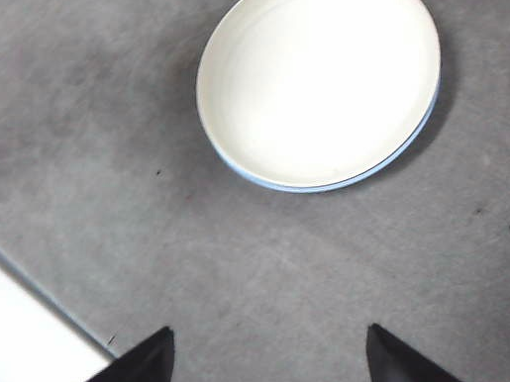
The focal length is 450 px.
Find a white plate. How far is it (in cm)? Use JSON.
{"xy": [316, 86], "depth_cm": 39.2}
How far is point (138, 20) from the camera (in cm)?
48.9
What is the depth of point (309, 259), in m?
0.356
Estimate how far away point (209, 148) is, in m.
0.416
